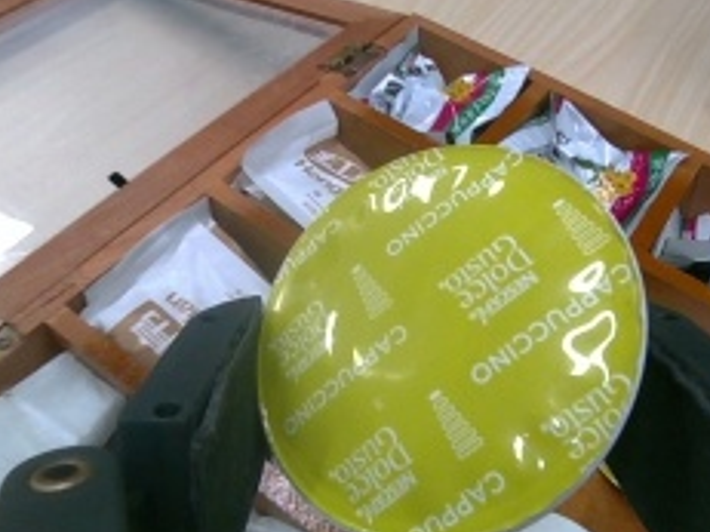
Where along the depth axis is the surface at (275, 155), counting from the camera in m? Digits only.
Answer: 0.231
Where along the depth axis is the surface at (262, 115), counting from the camera in m? Digits only.
Answer: 0.247
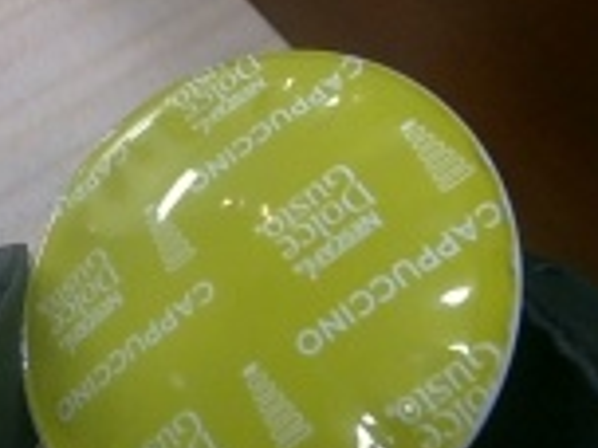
Where along the depth axis is the surface at (462, 182), counting from the camera in m? Digits only.
Answer: 0.076
Where along the depth axis is the yellow-green coffee capsule at pixel (273, 308), counting from the camera in m? Digits only.
Answer: 0.074
